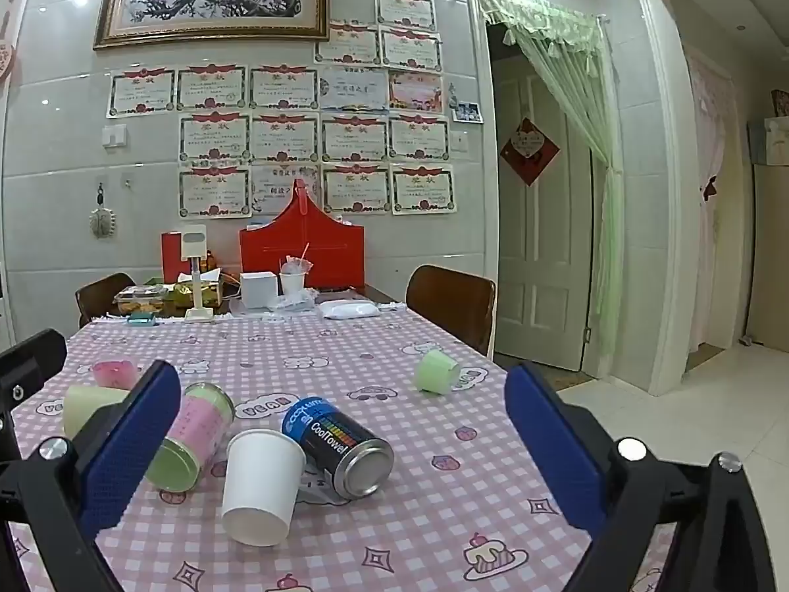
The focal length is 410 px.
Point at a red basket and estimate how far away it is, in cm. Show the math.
Pixel: (333, 247)
Endpoints: (239, 234), (363, 232)
Apparent size = sqrt((363 - 239)**2 + (234 - 232)**2) = 124 px
Actual size ~ 41.2 cm
Depth = focal length * actual size / apparent size = 410 * 41.2 / 124 = 136.2 cm
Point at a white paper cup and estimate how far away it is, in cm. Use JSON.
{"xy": [293, 283], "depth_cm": 113.2}
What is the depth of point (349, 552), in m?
0.253
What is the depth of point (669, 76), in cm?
144.7
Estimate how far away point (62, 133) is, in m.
1.301
